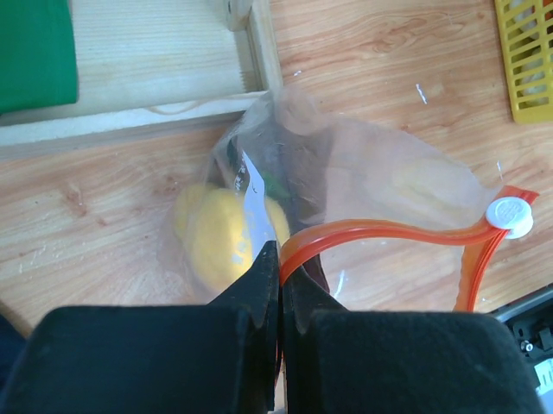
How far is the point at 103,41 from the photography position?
324 millimetres

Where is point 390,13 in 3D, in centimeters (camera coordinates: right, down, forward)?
(13.0, -23.4, 39.7)

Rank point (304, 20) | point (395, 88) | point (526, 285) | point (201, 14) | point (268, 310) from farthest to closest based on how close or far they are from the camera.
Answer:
point (526, 285), point (395, 88), point (304, 20), point (201, 14), point (268, 310)

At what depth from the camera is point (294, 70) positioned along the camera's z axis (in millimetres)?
372

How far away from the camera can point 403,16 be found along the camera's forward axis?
0.40 m

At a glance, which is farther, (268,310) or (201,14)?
(201,14)

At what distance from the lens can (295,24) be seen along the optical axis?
0.37 meters

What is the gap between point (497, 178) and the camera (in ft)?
1.43

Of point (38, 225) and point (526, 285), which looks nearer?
point (38, 225)

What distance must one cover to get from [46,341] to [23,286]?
36.7 cm

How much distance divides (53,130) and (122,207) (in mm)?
92

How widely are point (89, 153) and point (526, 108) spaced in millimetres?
503

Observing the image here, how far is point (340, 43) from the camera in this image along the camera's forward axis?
384 mm

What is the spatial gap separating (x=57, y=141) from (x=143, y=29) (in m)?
0.14

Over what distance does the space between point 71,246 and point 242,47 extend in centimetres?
26.6

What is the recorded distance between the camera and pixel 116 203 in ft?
1.10

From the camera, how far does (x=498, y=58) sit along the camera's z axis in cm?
43.3

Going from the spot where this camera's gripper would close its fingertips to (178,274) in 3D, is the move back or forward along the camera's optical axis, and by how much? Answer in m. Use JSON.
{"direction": "forward", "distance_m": 0.199}

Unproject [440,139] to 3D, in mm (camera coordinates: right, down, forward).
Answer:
(196, -88, 416)

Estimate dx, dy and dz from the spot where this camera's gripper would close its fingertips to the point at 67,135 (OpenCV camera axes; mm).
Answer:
(-176, -80, 127)

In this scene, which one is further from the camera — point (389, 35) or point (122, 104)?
point (389, 35)

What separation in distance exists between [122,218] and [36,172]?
0.09 meters

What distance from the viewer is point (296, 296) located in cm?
8.9

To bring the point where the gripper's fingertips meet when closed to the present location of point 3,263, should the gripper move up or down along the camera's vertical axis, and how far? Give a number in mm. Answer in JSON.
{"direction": "down", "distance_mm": 32}

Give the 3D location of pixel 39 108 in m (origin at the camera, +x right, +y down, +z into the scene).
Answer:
(-0.225, -0.094, 0.309)

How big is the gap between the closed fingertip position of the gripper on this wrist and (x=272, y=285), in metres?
0.05

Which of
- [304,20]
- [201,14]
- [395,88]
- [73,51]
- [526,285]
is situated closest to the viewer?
[73,51]
